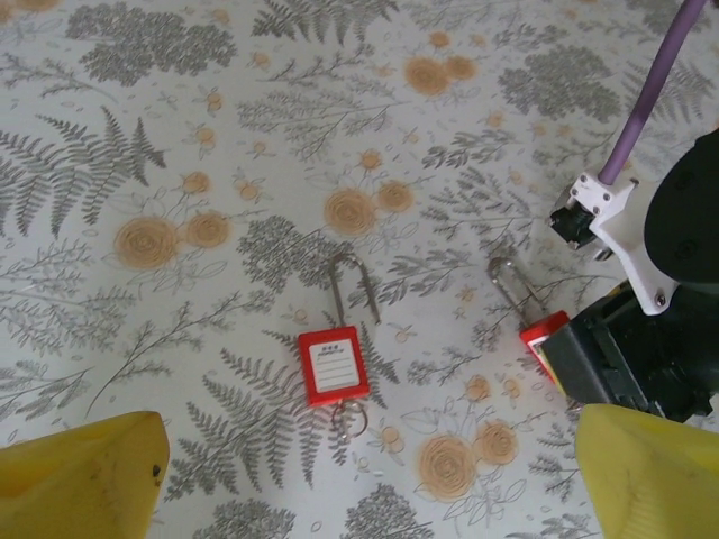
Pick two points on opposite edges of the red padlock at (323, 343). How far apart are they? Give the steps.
True size ≈ 4.1 cm
Endpoints: (298, 340), (361, 348)
Size in pixels = √((361 − 298)² + (348 − 340)²) = 64 px
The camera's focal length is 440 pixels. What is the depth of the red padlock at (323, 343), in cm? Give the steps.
Depth = focal length × true size ÷ size in pixels = 440 × 4.1 ÷ 64 = 28.2 cm
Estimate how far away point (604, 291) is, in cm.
36.8
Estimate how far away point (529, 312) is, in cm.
34.5
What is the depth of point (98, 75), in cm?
33.9
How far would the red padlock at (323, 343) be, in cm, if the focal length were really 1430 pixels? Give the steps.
Depth = focal length × true size ÷ size in pixels = 1430 × 4.1 ÷ 64 = 91.6 cm
